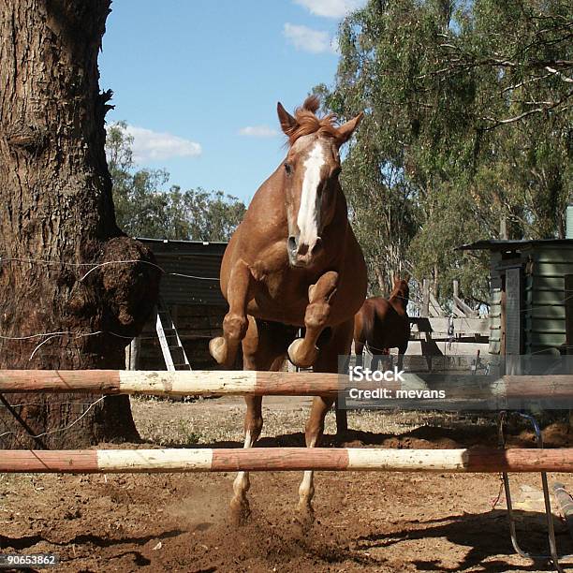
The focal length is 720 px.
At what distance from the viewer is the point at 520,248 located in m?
15.5

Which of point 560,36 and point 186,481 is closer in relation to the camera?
point 186,481

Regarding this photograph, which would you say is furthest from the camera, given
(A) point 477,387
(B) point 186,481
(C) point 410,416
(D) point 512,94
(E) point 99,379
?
(D) point 512,94

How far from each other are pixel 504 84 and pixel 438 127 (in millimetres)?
1740

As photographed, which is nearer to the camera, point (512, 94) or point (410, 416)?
point (410, 416)

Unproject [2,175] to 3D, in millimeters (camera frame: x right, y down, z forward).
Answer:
(-3047, -1190, 7750)

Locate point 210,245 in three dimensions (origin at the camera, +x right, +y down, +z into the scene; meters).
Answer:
(-1.87, -1.00, 17.67)

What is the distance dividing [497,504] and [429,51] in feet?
36.4

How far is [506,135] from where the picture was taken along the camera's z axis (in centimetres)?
2206

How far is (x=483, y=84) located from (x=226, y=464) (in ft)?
43.9

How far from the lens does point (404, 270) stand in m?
45.1

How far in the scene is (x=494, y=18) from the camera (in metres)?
14.7

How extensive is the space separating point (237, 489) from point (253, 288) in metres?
1.67

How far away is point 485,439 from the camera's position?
1016 cm

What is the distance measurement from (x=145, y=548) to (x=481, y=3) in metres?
14.0

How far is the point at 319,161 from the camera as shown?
4918 millimetres

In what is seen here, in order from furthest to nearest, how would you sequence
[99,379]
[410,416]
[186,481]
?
1. [410,416]
2. [186,481]
3. [99,379]

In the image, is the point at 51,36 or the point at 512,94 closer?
the point at 51,36

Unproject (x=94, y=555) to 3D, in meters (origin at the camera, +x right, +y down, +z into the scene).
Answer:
(-1.29, 1.80, 4.84)

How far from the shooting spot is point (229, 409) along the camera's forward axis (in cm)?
1367

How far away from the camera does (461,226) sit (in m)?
38.7

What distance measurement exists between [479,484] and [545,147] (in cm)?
1037

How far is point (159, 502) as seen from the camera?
20.7ft
